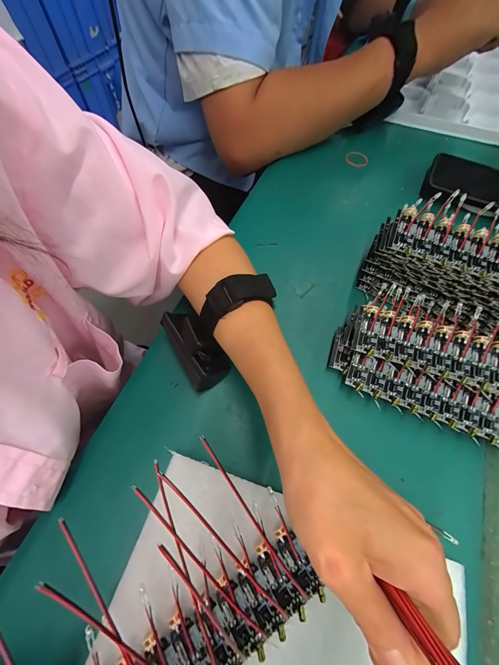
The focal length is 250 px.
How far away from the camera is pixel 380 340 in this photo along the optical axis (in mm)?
215

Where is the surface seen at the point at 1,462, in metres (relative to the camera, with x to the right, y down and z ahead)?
(-0.147, 0.077, 0.147)

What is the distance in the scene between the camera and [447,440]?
0.666 feet

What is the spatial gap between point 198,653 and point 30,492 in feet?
0.46

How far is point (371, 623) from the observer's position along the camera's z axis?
0.10 metres

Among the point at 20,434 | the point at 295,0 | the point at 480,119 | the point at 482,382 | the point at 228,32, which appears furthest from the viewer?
the point at 480,119

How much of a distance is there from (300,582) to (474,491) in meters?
0.15

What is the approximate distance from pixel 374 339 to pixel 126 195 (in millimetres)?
221

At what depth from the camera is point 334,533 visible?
0.351 ft

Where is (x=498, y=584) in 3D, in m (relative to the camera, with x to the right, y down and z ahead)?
(0.177, 0.180, 0.176)

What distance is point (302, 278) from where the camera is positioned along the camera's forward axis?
23.96 inches

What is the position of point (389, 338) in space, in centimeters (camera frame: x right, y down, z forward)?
(12.3, 0.5, 21.6)

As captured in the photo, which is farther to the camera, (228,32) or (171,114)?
(171,114)

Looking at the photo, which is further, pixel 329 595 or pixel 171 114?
pixel 171 114

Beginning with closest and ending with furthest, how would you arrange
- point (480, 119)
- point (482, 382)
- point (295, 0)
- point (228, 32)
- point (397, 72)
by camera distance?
point (482, 382), point (228, 32), point (397, 72), point (295, 0), point (480, 119)

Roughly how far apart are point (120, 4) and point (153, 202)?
0.50 metres

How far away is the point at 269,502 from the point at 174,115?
0.64m

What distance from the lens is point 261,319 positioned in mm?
179

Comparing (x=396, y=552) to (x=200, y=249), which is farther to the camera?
(x=200, y=249)

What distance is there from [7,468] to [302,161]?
480mm

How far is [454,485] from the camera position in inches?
7.75

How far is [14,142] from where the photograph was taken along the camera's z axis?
0.12 m

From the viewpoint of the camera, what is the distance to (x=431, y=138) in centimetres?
40.3
